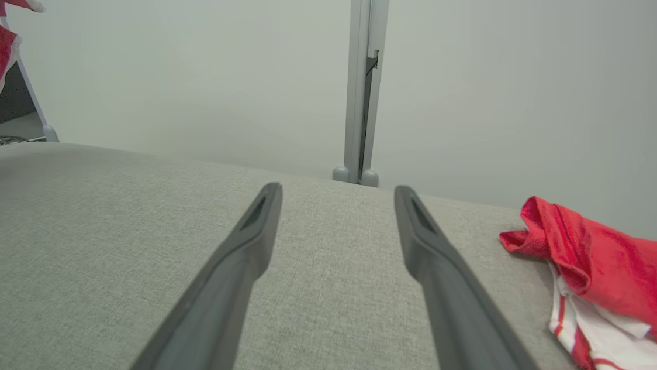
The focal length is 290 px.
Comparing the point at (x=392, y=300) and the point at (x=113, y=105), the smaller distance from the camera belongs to the point at (x=392, y=300).
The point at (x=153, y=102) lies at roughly 741 millimeters from the camera.
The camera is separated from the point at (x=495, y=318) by 60 millimeters.
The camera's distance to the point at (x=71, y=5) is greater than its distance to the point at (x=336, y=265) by 429 millimeters.
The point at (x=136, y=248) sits 253 millimeters from the camera.
